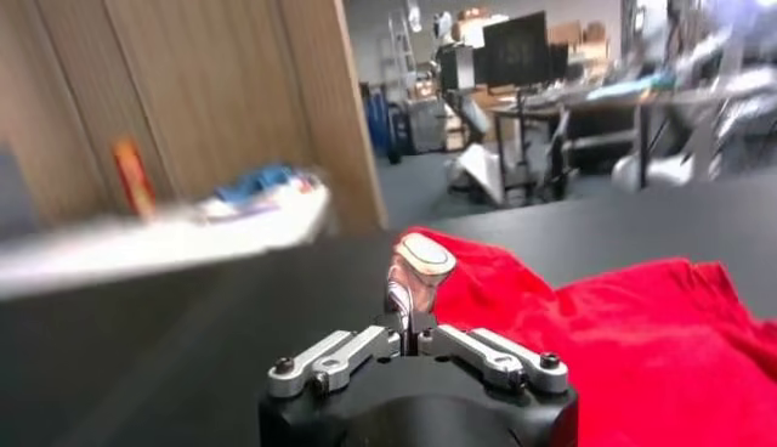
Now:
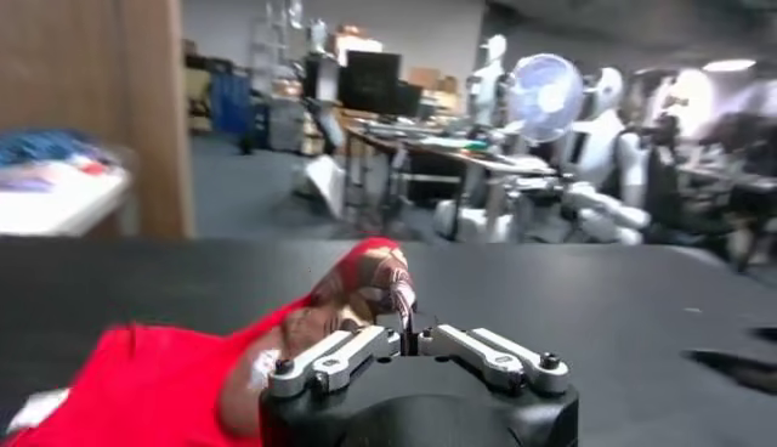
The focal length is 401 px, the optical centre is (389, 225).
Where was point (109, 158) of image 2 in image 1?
[313, 178]
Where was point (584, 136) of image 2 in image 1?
out of view
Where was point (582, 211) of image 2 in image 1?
out of view
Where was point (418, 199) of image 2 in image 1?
[585, 167]
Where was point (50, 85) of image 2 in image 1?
[255, 132]
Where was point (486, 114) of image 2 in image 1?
[660, 44]
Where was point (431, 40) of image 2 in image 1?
out of view
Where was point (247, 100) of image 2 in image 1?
[385, 113]
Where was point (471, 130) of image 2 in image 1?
[641, 70]
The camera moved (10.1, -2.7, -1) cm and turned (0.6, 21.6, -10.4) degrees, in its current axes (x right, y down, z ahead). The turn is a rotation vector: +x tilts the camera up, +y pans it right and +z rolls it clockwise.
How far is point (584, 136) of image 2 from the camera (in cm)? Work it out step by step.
Match in image 1: out of view, so can't triangulate
Depth ≈ 197.2 cm
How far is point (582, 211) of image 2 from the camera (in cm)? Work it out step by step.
Match in image 1: out of view, so can't triangulate
Depth ≈ 199.9 cm
